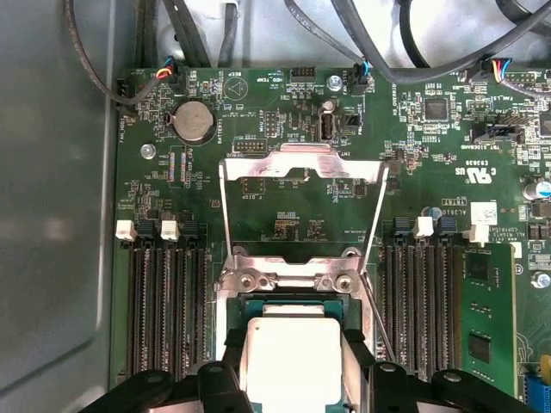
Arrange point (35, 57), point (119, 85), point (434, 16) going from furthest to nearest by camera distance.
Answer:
1. point (434, 16)
2. point (119, 85)
3. point (35, 57)

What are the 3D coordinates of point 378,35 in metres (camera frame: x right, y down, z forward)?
(0.058, -0.097, 0.187)

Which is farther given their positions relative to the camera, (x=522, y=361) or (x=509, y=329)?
(x=522, y=361)

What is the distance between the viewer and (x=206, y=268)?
0.167 metres

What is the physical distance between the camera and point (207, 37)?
0.636 ft

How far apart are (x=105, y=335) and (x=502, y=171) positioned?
21.2cm

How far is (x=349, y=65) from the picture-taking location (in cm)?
18.7

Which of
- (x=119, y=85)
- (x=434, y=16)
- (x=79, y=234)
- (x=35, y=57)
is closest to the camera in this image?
(x=35, y=57)

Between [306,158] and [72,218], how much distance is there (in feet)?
0.329

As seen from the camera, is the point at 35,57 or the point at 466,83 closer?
the point at 35,57

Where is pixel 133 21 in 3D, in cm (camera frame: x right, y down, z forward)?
(-7.8, -10.5, 18.7)

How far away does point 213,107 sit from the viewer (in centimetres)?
17.3

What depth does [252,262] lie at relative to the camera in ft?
0.531

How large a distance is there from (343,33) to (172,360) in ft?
0.634

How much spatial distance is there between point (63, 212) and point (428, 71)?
0.177 metres

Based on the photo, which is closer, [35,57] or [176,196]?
[35,57]

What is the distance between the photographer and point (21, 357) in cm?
11.3

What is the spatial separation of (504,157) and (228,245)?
5.70 inches

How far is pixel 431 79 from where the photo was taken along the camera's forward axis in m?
0.174

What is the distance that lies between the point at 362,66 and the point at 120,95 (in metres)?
0.117

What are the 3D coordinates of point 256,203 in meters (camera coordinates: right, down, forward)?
(-0.009, -0.003, 0.170)

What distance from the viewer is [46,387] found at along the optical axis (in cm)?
12.4

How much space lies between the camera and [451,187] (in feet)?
0.556
